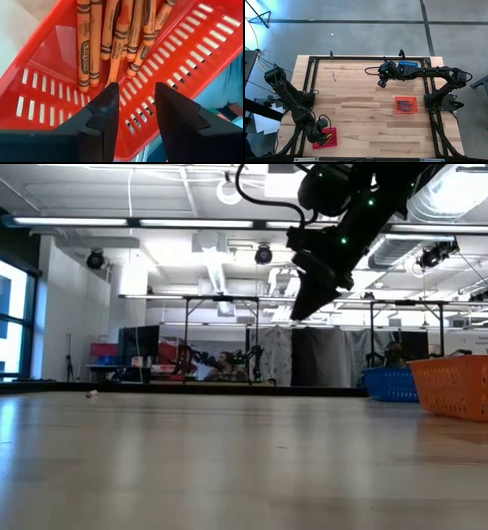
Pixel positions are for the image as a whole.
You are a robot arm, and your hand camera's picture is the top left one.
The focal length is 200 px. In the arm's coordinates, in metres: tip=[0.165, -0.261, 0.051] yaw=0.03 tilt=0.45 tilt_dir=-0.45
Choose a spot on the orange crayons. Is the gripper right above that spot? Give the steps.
Orange crayons: at (123, 15)
Where the gripper would land: (106, 48)
Gap right in the picture ~ 0.015 m
Gap up in the picture ~ 0.026 m
Picture right, in the arm's axes = (cos(yaw), sin(yaw)) = (cos(0.03), sin(0.03)) = (1.000, 0.030)
Picture up, in the arm's axes = (-sin(yaw), cos(yaw)) = (-0.030, 1.000)
Move = gap right * picture right + gap up * picture up = 0.015 * (1.000, 0.030) + 0.026 * (-0.030, 1.000) = (0.014, 0.026) m
Goal = tip + move = (0.165, -0.261) + (0.014, 0.026) = (0.179, -0.235) m
Length of the move = sqrt(0.014**2 + 0.026**2) = 0.030 m
Lined up (within 0.02 m)? 0.030 >= 0.02, so no
